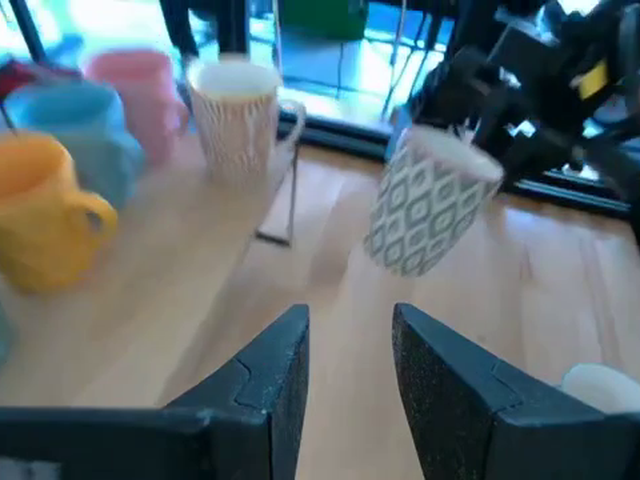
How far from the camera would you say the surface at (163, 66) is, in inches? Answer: 17.1in.
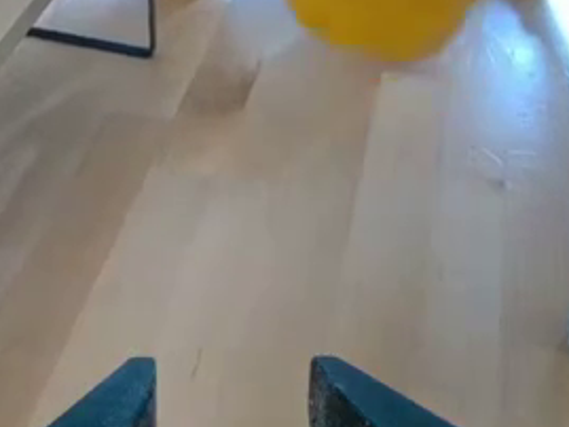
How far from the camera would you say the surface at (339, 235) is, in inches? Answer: 17.8in.
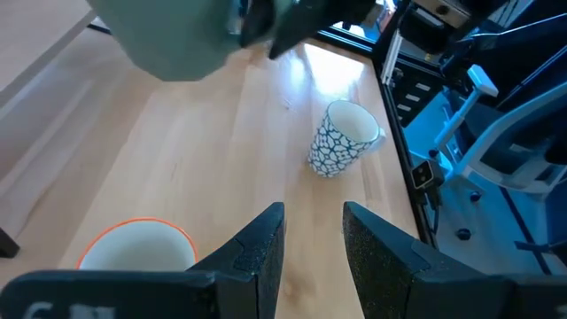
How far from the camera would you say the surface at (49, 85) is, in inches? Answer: 16.2in.
